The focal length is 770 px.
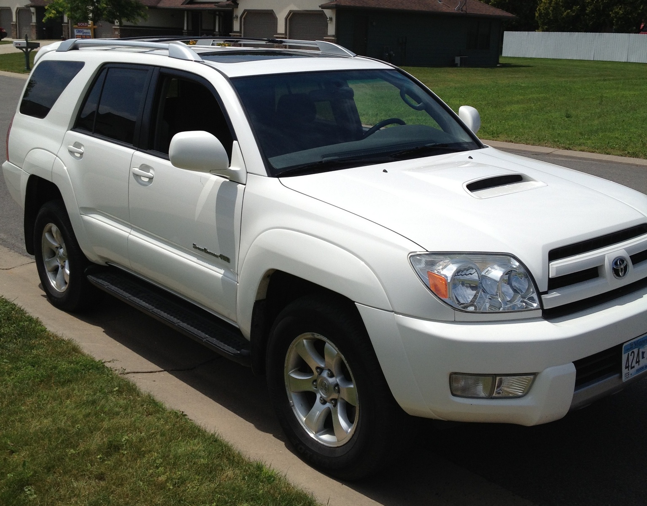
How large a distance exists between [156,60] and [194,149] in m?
1.23

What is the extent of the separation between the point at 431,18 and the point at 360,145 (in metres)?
40.2

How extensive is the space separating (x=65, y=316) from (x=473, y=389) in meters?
3.64

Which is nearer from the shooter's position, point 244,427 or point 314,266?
point 314,266

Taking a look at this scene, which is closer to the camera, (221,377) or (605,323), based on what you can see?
(605,323)

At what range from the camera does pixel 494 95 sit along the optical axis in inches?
933

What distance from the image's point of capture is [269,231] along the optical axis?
374 centimetres

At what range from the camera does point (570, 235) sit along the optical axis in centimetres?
335

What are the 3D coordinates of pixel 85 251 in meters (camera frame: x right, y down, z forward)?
(-1.64, -0.01, 5.33)

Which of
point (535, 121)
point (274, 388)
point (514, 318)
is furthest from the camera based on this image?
point (535, 121)

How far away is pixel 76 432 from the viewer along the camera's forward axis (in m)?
3.86

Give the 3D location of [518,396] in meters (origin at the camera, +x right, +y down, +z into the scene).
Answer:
(0.79, 0.58, 3.13)

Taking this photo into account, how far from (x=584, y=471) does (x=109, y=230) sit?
3173 millimetres

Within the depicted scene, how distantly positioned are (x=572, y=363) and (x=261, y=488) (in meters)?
1.46

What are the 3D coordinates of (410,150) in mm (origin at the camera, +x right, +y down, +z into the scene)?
(499, -591, 4445)

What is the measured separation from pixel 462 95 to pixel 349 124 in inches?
795

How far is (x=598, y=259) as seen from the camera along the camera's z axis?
3385 millimetres

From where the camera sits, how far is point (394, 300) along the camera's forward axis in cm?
316

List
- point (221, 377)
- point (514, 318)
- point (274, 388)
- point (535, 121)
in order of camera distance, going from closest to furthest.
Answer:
point (514, 318), point (274, 388), point (221, 377), point (535, 121)

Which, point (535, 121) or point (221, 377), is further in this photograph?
point (535, 121)

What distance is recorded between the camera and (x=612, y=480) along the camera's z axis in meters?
3.64

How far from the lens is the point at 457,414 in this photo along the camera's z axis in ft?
10.5

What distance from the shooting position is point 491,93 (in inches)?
962
